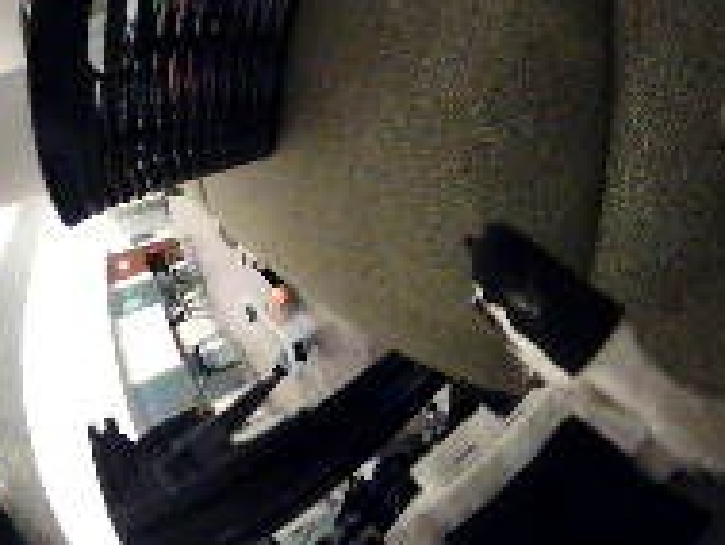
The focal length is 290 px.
Query: Measured from the camera, is pixel (684, 101) farther than pixel (324, 59)?
Result: No
Query: Say the depth of pixel (347, 163). In m, please.
Result: 0.14
Query: How far away from the viewer does pixel (466, 366) sit, in m?
Result: 0.14
Query: what's the real distance pixel (374, 159) to pixel (684, 101)
In m, please.
Result: 0.12
Query: Give me the depth of pixel (596, 213). In m, please.
Result: 0.07
Query: How distant is pixel (347, 163) from pixel (596, 213), in m?
Result: 0.12
Query: i need the depth for pixel (374, 159)
In m, please.
Result: 0.13
